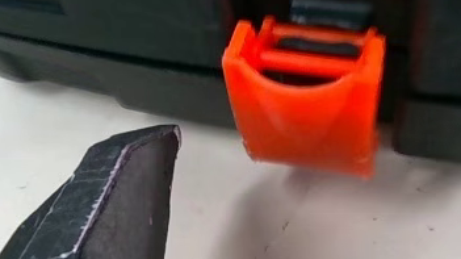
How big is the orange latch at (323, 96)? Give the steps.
Real size ≈ 2.6 cm
Edge pixels: (227, 86), (378, 103)
Apparent size = √((378 − 227)² + (103 − 86)²) = 152 px
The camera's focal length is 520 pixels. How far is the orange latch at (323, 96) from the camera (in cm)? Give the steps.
Distance = focal length × real size ÷ apparent size = 520 × 2.6 ÷ 152 = 8.9 cm
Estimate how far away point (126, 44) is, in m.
0.113
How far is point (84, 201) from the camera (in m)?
0.066
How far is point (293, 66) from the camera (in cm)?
9.3
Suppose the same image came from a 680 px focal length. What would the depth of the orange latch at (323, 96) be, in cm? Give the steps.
Distance = focal length × real size ÷ apparent size = 680 × 2.6 ÷ 152 = 11.6 cm
